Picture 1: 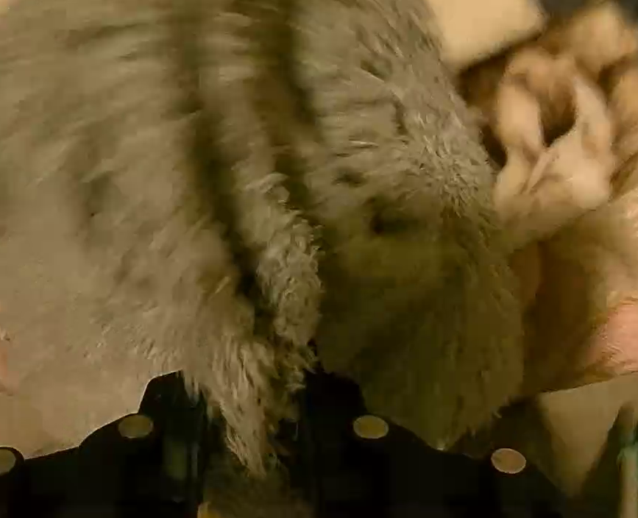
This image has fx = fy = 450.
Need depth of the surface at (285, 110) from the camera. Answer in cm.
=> Estimated at 10.9cm.
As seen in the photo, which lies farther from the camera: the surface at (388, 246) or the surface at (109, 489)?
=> My answer is the surface at (388, 246).
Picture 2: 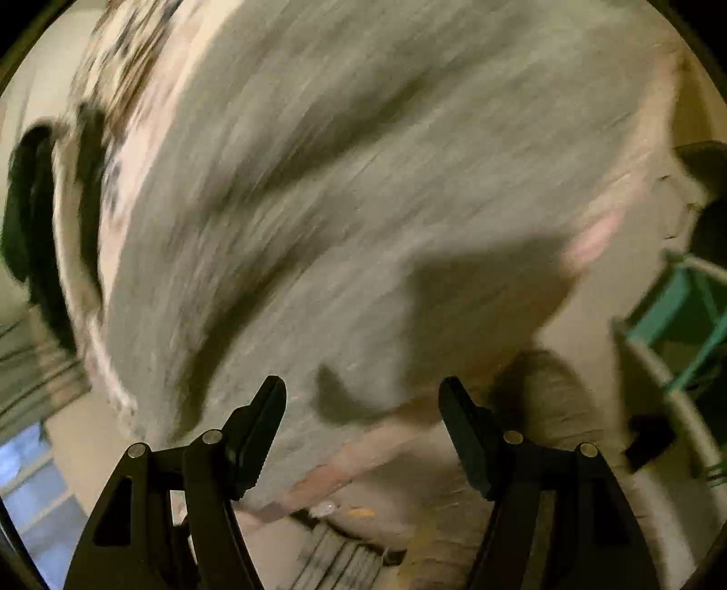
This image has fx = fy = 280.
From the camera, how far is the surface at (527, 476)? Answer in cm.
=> Estimated at 4.8cm.
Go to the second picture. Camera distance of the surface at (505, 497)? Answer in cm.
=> The surface at (505, 497) sits about 4.4cm away.
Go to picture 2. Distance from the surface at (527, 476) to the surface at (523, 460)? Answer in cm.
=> Estimated: 0.7cm.
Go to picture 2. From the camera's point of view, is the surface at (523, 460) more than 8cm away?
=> no
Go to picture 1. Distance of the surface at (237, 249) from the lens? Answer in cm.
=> The surface at (237, 249) sits about 10.5cm away.
